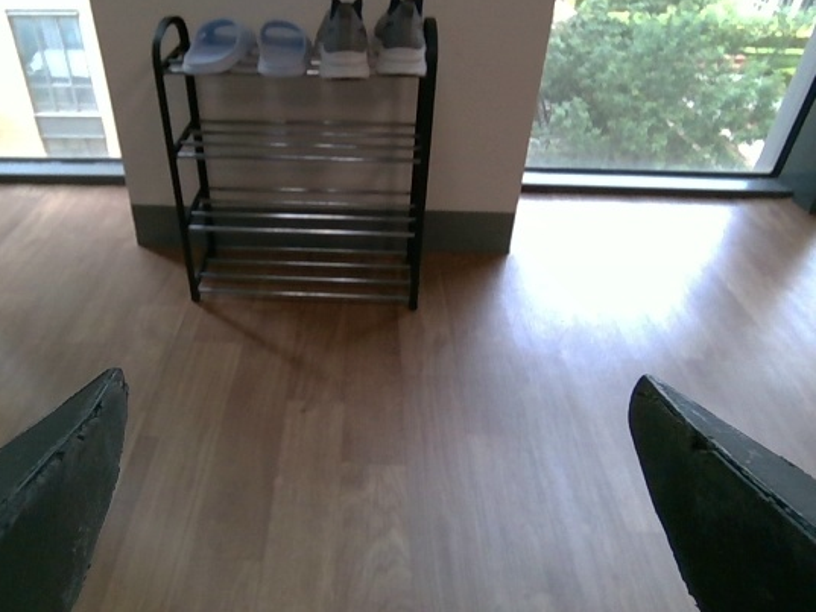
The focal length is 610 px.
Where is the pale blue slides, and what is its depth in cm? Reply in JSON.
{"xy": [240, 46], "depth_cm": 112.7}
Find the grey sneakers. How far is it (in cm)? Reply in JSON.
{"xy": [344, 40], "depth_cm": 106.4}
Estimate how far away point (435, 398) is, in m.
1.07
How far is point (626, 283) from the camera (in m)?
1.36
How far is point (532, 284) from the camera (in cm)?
135.4
